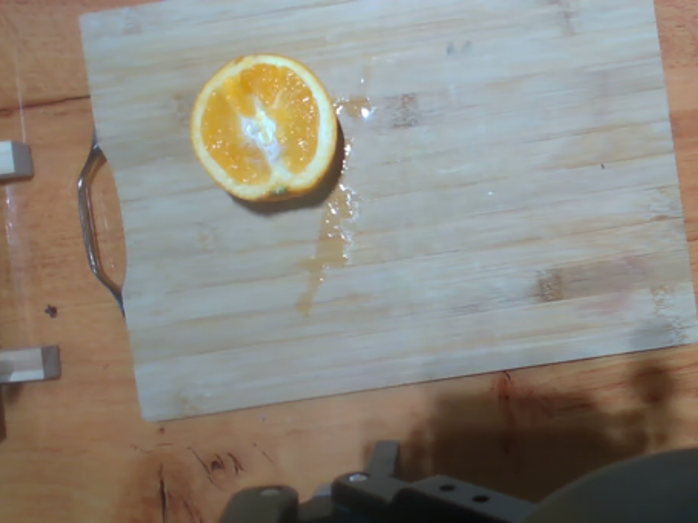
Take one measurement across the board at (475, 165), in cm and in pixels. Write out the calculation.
Real span ~ 32.4 cm
Edges: (124, 216), (671, 137)
Span in the image = sqrt((671 - 124)**2 + (216 - 137)**2) = 553 px
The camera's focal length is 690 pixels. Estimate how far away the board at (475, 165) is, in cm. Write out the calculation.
Distance from the camera = focal length * real span / span in the image = 690 * 32.4 / 553 = 40.4 cm
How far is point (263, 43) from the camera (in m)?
0.406
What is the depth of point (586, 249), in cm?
40.9
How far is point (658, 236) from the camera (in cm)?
40.9
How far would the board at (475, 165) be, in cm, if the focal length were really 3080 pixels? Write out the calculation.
Distance from the camera = focal length * real span / span in the image = 3080 * 32.4 / 553 = 180.5 cm
